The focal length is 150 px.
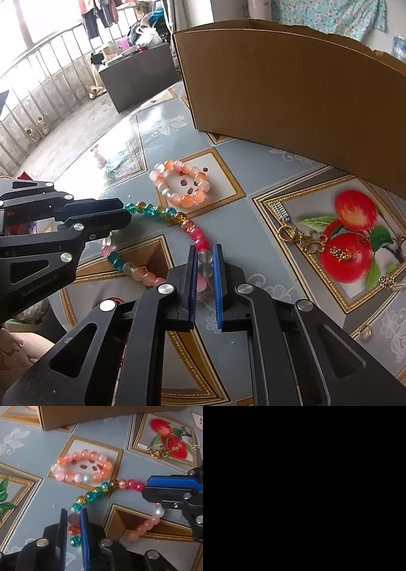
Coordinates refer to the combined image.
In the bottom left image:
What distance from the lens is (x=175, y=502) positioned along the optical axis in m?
0.134

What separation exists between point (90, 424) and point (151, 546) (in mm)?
179

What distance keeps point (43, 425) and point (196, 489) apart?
0.201 m

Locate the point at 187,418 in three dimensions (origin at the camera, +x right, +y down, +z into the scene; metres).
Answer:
(0.200, -0.145, 0.269)

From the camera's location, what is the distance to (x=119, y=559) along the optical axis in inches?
2.87

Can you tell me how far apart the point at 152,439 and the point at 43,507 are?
0.600ft

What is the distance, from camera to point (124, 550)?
0.081 metres

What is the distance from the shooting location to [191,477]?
146mm

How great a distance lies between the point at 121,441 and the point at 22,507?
15.1 centimetres

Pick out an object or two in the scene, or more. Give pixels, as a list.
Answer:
- long multicoloured glass-bead strand [97,493]

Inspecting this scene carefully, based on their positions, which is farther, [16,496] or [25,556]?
[16,496]

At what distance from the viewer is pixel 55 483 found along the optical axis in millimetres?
157

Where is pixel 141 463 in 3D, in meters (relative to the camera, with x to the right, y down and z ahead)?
(0.053, -0.031, 0.189)

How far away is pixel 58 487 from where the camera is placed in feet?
0.509

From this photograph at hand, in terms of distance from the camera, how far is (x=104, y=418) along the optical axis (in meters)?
0.217

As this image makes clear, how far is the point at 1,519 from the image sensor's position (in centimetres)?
12.8

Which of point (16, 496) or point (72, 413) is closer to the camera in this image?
point (16, 496)

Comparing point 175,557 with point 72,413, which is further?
point 72,413
